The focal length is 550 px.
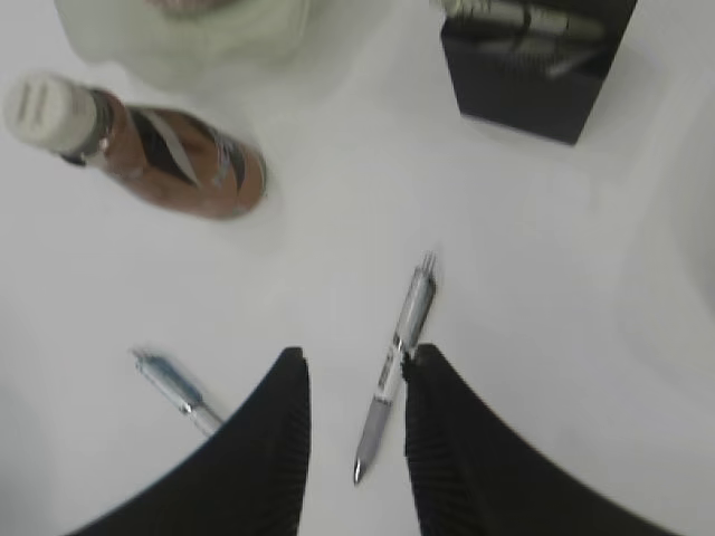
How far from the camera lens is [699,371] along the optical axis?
294 mm

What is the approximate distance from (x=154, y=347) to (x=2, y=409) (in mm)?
137

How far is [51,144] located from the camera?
0.726 ft

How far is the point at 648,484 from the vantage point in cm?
29.6

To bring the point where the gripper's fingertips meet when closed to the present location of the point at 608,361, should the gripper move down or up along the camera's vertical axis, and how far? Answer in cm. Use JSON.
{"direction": "down", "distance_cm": 3.8}

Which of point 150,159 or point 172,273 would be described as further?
point 172,273

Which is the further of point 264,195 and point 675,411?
point 264,195

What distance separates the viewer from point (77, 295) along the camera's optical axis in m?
0.400

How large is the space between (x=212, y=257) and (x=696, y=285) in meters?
0.291

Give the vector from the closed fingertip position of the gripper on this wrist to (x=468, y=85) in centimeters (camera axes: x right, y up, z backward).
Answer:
(5.7, 10.9, -16.3)

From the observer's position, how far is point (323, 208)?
35.6 centimetres

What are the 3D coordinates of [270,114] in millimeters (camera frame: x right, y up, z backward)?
(-61, 90, -373)

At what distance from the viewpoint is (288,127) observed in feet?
1.210

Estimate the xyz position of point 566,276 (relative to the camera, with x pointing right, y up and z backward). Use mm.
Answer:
(118, -17, -314)

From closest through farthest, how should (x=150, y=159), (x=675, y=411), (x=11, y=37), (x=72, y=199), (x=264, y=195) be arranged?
(x=150, y=159) < (x=675, y=411) < (x=264, y=195) < (x=72, y=199) < (x=11, y=37)

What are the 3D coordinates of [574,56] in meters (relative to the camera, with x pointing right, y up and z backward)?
(0.087, 0.077, -0.224)

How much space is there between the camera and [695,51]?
1.015 feet

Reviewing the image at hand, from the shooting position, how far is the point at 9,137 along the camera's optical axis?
432 millimetres

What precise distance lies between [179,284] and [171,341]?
3.9cm

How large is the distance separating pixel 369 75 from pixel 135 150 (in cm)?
16.5

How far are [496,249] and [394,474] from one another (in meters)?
0.148

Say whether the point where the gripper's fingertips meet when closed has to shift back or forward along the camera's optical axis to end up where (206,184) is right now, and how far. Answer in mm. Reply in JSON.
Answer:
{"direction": "forward", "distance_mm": 178}

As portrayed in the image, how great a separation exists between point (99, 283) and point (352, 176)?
199 millimetres

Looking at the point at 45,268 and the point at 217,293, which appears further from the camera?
the point at 45,268

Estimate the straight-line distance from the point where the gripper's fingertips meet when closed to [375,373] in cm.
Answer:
22.3

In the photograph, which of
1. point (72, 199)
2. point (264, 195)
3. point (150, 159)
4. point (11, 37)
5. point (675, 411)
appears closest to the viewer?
point (150, 159)

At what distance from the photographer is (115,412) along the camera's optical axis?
1.257 ft
